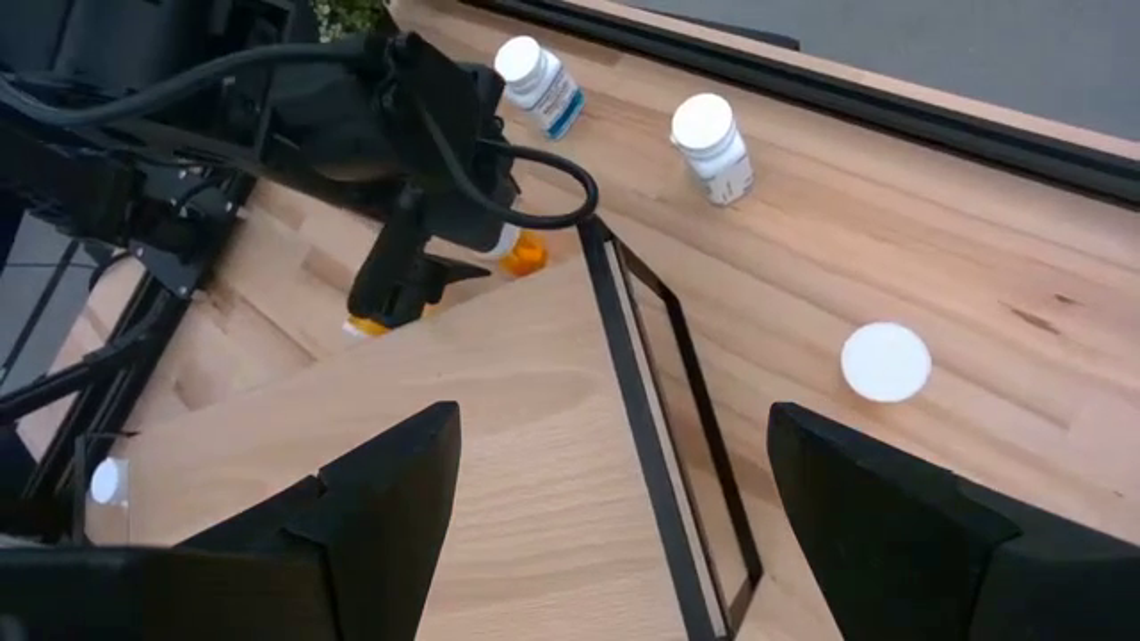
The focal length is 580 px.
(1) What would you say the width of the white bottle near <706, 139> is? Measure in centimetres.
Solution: 3.6 centimetres.
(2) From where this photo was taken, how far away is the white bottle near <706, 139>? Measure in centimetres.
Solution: 37.3 centimetres.
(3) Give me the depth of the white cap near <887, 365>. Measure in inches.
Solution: 12.6 inches.
